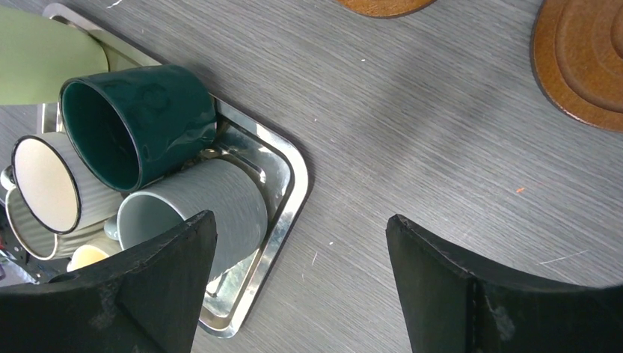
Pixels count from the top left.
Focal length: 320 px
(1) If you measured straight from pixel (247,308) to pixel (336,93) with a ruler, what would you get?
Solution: Around 0.240 meters.
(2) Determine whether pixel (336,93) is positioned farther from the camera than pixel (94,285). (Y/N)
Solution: Y.
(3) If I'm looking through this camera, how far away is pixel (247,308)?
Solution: 0.341 meters.
